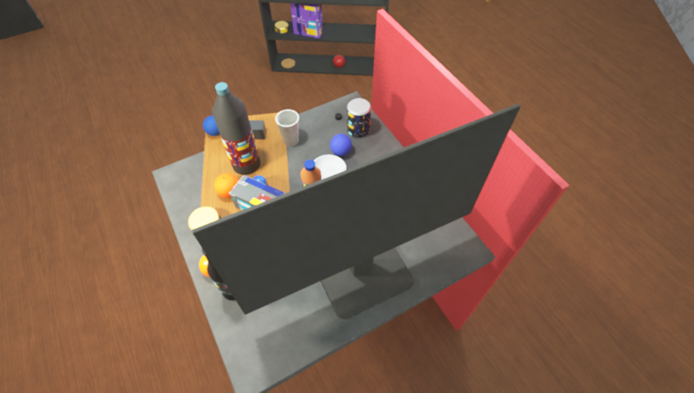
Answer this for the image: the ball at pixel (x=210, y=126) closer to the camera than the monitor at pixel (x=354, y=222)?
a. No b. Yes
a
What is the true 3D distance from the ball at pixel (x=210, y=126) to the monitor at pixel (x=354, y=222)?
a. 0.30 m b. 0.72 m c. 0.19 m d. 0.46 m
b
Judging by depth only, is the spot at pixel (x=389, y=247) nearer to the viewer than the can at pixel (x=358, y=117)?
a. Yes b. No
a
